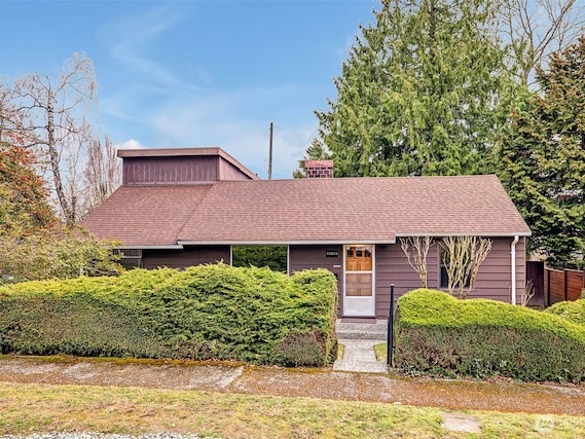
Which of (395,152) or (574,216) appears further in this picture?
(395,152)

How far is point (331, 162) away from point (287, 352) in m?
9.05

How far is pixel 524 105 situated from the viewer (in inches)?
642

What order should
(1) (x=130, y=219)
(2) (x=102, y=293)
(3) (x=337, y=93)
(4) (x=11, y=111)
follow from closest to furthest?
(2) (x=102, y=293), (1) (x=130, y=219), (4) (x=11, y=111), (3) (x=337, y=93)

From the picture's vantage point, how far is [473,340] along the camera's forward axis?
20.7 feet

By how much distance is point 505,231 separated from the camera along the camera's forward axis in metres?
9.91

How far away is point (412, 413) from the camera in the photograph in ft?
15.0

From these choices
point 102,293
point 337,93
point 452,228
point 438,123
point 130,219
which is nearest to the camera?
point 102,293

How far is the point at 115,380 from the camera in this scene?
614 cm

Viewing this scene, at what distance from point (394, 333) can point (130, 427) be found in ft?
14.7

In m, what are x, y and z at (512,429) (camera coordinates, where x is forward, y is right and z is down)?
(4.18, 2.23, 2.12)

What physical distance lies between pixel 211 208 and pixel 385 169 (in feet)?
30.1

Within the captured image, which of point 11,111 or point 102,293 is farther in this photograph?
point 11,111

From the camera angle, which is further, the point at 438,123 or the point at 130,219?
the point at 438,123

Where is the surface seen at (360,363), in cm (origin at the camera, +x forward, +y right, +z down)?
(707, 116, 244)

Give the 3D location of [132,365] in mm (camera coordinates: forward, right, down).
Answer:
(6906, -2630, 2396)

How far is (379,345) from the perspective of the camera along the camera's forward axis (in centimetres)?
821

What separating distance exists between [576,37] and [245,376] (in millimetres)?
21653

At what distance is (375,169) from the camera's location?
61.2 feet

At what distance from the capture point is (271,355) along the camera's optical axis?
6.89 metres

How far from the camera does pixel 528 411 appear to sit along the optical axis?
4994 mm

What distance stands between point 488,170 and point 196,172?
1165cm

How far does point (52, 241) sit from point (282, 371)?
6.37 m
